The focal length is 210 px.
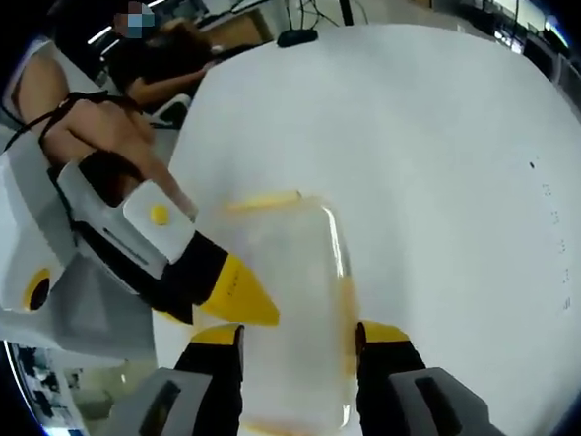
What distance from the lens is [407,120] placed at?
21.8cm

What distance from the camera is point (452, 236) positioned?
0.161m

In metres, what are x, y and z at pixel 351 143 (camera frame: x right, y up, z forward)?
(0.071, 0.089, 0.230)

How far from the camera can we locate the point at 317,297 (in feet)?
0.608

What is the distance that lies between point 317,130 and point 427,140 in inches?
5.55

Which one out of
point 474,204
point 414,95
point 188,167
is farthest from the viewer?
point 188,167

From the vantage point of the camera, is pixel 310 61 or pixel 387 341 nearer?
pixel 387 341

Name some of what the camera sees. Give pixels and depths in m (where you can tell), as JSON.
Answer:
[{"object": "container", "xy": [290, 318], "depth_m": 0.186}, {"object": "person", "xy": [166, 52]}]

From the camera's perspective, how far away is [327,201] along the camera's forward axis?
0.705 feet

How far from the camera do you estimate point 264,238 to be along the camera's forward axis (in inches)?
8.76

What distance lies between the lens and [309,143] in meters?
0.247

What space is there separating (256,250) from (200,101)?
38.1 centimetres

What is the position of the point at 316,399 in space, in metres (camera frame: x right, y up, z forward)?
(0.024, -0.181, 0.149)

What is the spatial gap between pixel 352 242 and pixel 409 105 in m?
0.210

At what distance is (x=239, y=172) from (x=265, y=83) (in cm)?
20.4

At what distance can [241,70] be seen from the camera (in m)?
0.387

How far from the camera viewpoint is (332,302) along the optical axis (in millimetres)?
180
